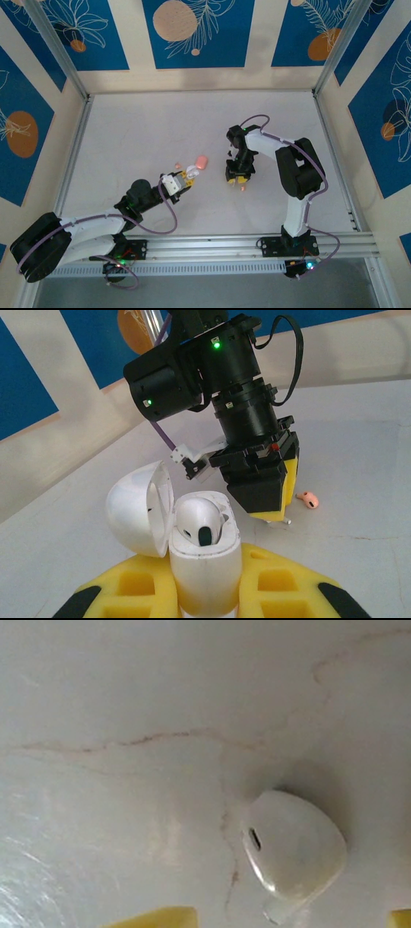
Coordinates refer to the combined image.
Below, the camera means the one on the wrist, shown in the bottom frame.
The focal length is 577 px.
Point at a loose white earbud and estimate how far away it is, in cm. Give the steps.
Position in the image: (294, 843)
Edge pixels: (249, 802), (320, 895)
Size in pixels = sqrt((320 - 249)^2 + (895 - 802)^2) = 117 px
Physical size ≈ 1.9 cm
Depth = focal length * physical size / size in pixels = 577 * 1.9 / 117 = 9.4 cm
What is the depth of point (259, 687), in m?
0.078
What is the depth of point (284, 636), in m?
0.072
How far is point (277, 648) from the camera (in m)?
0.073
